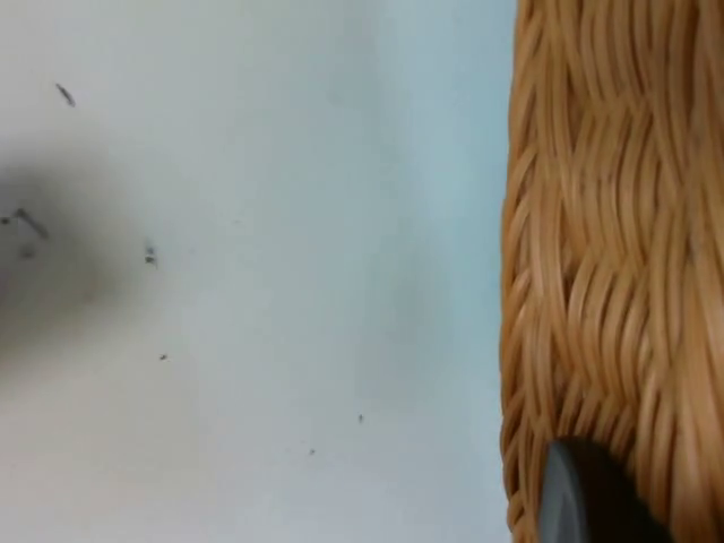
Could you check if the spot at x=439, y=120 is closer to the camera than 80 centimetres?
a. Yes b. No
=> a. Yes
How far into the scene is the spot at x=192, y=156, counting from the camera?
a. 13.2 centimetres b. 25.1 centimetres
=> b. 25.1 centimetres
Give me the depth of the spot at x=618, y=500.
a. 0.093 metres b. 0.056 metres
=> a. 0.093 metres
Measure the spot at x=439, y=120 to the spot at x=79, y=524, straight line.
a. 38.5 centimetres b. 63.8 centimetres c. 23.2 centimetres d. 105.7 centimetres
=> c. 23.2 centimetres
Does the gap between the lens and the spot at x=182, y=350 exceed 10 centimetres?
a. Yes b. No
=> a. Yes
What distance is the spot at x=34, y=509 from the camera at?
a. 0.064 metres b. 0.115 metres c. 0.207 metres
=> c. 0.207 metres
